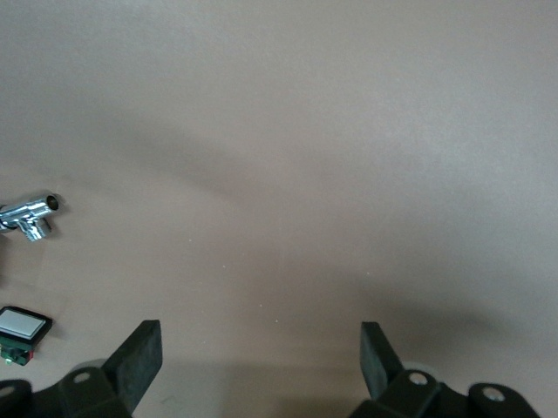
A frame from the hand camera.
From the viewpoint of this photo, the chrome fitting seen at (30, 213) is 30 cm away.
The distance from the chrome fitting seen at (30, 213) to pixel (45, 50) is 14 cm.
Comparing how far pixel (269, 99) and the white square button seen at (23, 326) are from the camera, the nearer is pixel (269, 99).
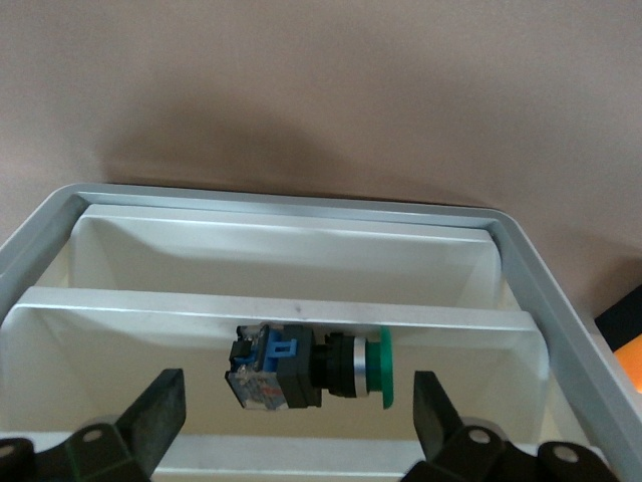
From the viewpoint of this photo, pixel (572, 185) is 24 cm away.
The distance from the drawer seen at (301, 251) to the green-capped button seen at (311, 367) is 8 cm.
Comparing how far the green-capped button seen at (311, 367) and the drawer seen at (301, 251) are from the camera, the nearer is the green-capped button.
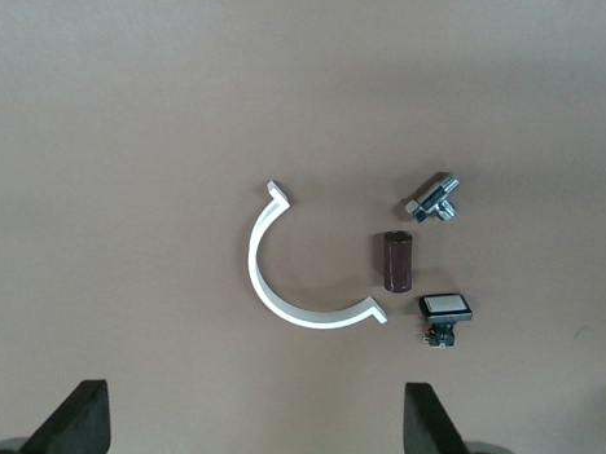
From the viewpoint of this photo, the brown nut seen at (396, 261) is 53 cm away.
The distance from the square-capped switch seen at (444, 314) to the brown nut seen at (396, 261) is 8 cm.
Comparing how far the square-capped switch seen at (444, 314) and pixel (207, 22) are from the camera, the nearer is pixel (207, 22).
